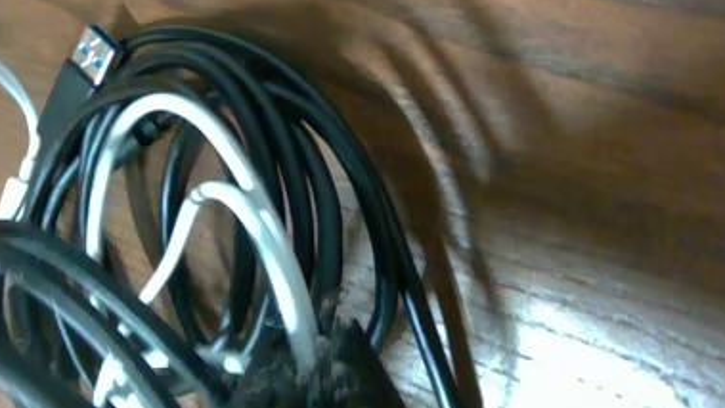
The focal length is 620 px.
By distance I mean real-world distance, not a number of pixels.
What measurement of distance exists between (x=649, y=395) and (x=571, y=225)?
1.21 inches

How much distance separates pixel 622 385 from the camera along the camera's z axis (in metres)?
0.12

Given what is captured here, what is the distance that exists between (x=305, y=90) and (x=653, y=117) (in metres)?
0.07

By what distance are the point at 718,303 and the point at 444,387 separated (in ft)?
0.16

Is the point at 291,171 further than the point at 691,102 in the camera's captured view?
Yes

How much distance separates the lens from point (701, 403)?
0.11m

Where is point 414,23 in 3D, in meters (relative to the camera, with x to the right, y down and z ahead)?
(0.010, -0.036, 0.123)

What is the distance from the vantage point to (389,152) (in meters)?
0.13

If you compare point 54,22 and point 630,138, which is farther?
point 54,22

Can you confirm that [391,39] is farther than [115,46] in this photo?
No

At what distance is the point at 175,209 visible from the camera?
158 millimetres

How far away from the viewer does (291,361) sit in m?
0.09

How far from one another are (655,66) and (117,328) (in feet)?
0.36

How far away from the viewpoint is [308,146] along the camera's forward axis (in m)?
0.13

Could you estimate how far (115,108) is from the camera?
0.492 feet

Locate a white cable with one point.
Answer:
[249,223]

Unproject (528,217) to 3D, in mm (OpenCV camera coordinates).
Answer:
(30, 2, 118)

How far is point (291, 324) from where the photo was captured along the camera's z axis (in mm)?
93
